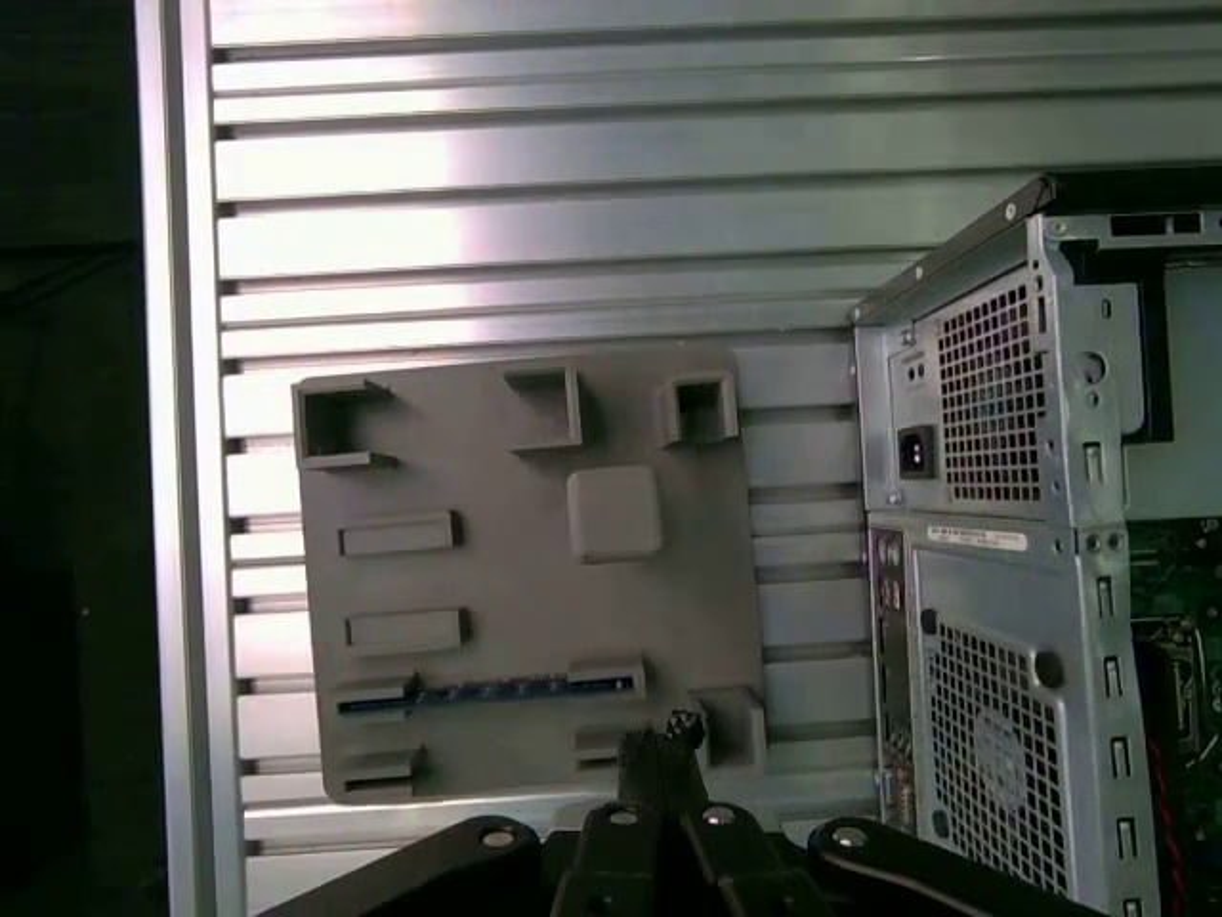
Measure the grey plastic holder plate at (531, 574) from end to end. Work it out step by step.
True size: about 21.6 cm
Edges: (310, 591), (751, 555)
Size in pixels = sqrt((751 - 310)^2 + (591 - 555)^2) = 442 px
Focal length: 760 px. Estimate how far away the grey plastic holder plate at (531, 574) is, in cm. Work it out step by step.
Depth = focal length * true size / size in pixels = 760 * 21.6 / 442 = 37.1 cm
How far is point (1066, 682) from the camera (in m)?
0.216
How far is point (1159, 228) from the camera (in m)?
0.217
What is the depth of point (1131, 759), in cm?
20.6
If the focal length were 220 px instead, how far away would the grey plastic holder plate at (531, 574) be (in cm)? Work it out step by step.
Depth = focal length * true size / size in pixels = 220 * 21.6 / 442 = 10.8 cm
